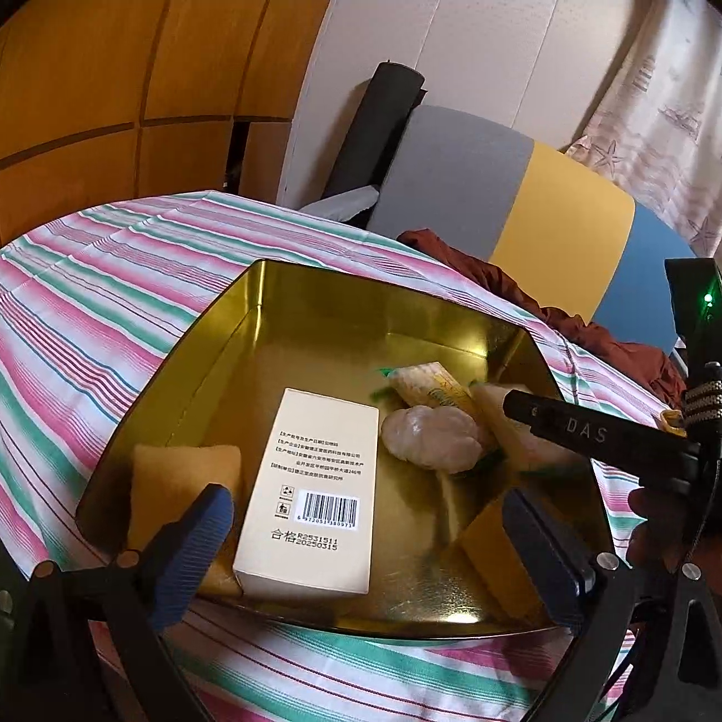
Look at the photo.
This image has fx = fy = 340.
how wide the white carton located at (x=313, y=489) is? Give it in mm. Roughly is fine.
Answer:
approximately 50 mm
